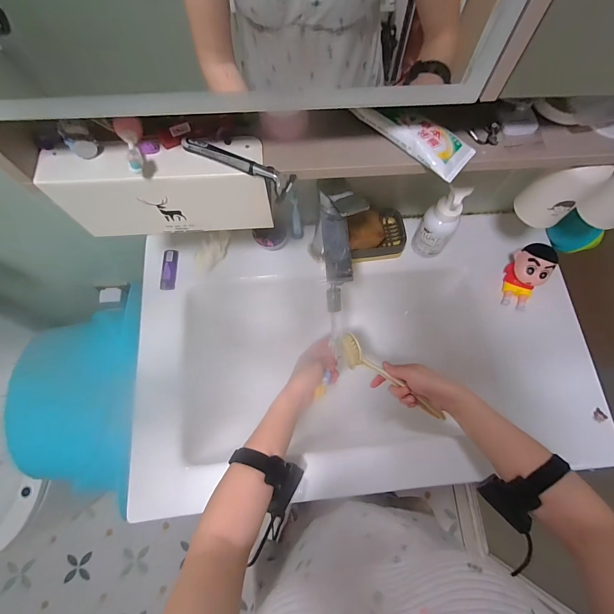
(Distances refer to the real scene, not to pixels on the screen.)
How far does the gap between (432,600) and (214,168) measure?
17.62 inches

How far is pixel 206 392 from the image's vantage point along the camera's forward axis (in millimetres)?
616

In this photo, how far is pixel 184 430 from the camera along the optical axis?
0.576m

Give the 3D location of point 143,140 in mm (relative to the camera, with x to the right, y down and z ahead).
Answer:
(-171, -173, 360)

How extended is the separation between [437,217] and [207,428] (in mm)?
556

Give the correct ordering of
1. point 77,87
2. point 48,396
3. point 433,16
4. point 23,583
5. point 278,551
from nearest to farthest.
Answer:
point 278,551 → point 433,16 → point 48,396 → point 23,583 → point 77,87

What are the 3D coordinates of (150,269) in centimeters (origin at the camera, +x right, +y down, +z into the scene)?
(-28.7, -6.6, 61.9)

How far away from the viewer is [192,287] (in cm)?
61.5

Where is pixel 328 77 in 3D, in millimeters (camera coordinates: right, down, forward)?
(44, -446, 656)

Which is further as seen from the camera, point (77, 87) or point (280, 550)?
point (77, 87)

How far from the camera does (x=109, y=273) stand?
0.819 metres

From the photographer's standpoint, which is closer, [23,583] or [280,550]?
[280,550]

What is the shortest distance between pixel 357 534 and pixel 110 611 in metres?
1.260

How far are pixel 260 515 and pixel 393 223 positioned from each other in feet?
1.736

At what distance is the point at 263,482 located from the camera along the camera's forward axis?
399 mm

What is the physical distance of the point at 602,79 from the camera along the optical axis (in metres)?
0.544

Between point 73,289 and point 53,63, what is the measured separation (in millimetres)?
1152

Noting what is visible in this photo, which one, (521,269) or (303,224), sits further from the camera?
(303,224)

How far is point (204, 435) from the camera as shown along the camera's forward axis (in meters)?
0.596

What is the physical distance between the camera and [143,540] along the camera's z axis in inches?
46.05

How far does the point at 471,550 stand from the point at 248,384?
3.557 feet

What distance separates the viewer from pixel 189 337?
1.986 feet

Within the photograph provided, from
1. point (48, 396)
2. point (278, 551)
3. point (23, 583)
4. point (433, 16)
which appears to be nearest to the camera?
point (278, 551)
